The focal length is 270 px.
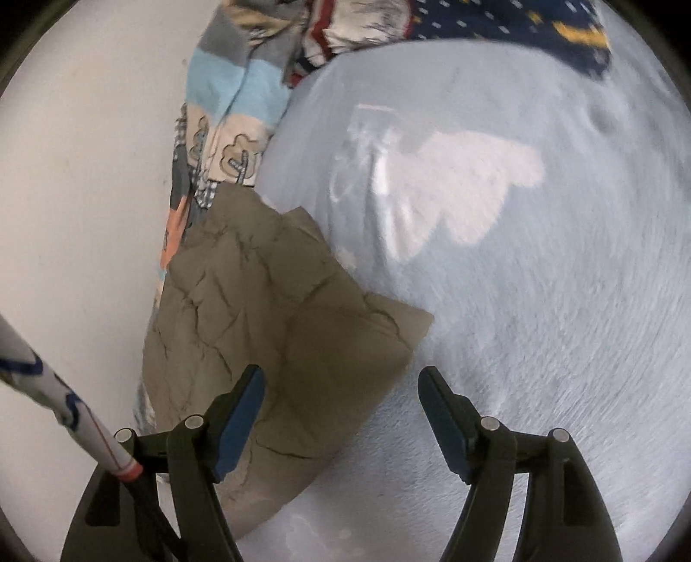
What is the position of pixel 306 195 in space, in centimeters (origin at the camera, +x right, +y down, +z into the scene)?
(-4.2, -12.4, 30.3)

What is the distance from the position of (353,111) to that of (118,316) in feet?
4.08

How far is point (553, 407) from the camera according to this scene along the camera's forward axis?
88 millimetres

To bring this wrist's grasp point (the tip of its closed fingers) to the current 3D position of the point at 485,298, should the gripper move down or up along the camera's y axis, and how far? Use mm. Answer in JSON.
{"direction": "up", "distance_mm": 36}

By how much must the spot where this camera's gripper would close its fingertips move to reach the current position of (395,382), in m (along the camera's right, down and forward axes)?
(0.030, 0.013, 0.019)

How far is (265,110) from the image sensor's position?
0.39m

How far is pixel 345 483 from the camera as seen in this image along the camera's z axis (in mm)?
181

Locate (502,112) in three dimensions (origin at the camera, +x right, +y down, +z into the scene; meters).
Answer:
(0.113, -0.130, 0.127)

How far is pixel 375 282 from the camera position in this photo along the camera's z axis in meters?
0.19

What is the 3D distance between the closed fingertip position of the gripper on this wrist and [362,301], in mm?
53

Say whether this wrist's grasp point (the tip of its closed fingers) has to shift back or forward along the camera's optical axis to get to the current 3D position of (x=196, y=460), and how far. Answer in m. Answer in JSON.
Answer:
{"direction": "back", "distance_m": 0.074}

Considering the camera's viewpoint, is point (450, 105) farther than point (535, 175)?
Yes

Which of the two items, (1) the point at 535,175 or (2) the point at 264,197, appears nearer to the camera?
(1) the point at 535,175

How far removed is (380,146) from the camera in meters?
0.21

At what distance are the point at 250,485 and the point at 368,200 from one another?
25.3 cm

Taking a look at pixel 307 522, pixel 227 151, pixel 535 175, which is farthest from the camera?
pixel 227 151

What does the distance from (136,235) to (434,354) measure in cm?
109.0

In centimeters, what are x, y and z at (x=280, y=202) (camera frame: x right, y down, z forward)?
(-8.8, -13.7, 36.1)

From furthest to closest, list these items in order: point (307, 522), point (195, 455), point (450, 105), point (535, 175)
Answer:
point (307, 522), point (450, 105), point (535, 175), point (195, 455)

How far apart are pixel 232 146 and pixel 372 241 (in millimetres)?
380

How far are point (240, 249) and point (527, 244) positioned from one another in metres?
0.23

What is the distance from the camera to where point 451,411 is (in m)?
0.08

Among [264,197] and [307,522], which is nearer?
[307,522]

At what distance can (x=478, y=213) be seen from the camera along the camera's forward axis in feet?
0.45

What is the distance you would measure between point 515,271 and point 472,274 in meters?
0.03

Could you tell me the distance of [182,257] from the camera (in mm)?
289

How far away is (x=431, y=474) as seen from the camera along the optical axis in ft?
0.43
